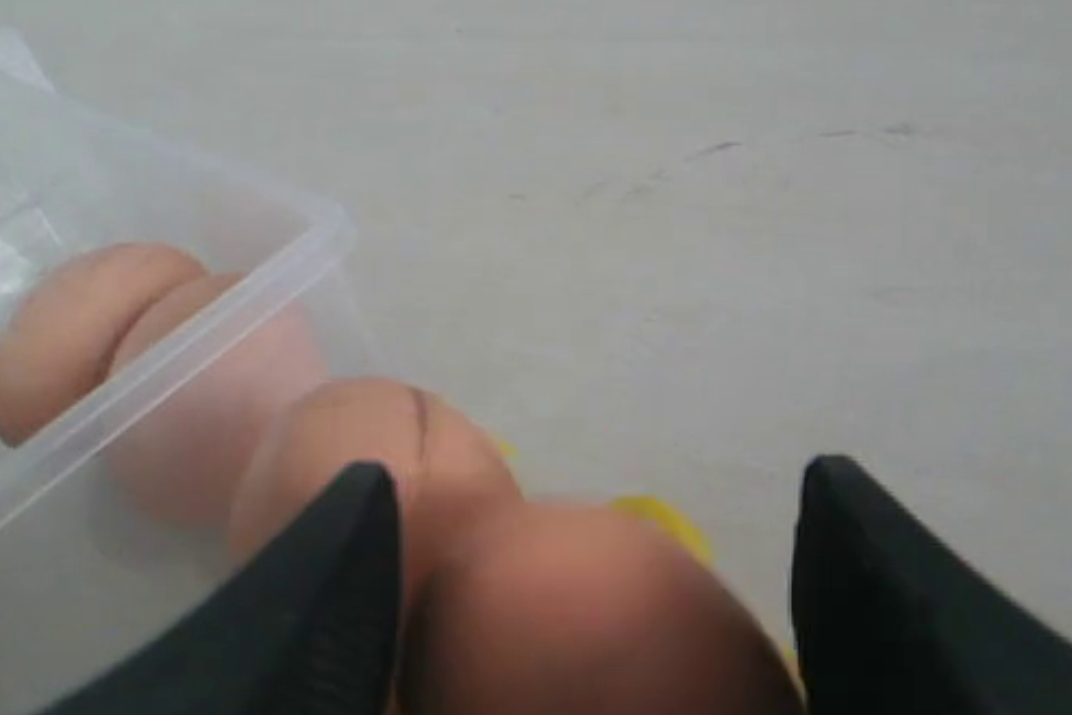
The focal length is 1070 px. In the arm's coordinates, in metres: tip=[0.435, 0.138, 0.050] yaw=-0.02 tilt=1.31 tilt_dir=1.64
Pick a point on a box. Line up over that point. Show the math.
Box: at (42, 581)
Where the gripper would land: below the image
Gap right in the image ~ -0.110 m
Gap up in the image ~ 0.040 m
Image right, in the arm's axes = (cos(yaw), sin(yaw)) = (cos(-0.02), sin(-0.02)) = (1.000, -0.020)
Image up, in the arm's axes = (-sin(yaw), cos(yaw)) = (0.020, 1.000)
Move = gap right * image right + gap up * image up = -0.110 * (1.000, -0.020) + 0.040 * (0.020, 1.000) = (-0.109, 0.042) m
New position = tip + move = (0.435, 0.138) + (-0.109, 0.042) = (0.326, 0.180) m
Length of the move = sqrt((-0.109)**2 + 0.042**2) = 0.117 m
Lined up to begin with (within 0.02 m)? 0.117 >= 0.02, so no
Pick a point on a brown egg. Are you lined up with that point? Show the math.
Brown egg: at (51, 357)
Where the gripper would land: below the image
Gap right in the image ~ -0.134 m
Gap up in the image ~ 0.100 m
Image right, in the arm's axes = (cos(yaw), sin(yaw)) = (cos(-0.02), sin(-0.02)) = (1.000, -0.020)
Image up, in the arm's axes = (-sin(yaw), cos(yaw)) = (0.020, 1.000)
Move = gap right * image right + gap up * image up = -0.134 * (1.000, -0.020) + 0.100 * (0.020, 1.000) = (-0.132, 0.103) m
New position = tip + move = (0.435, 0.138) + (-0.132, 0.103) = (0.303, 0.241) m
Length of the move = sqrt((-0.132)**2 + 0.103**2) = 0.167 m
Lined up (within 0.02 m)? 0.167 >= 0.02, so no
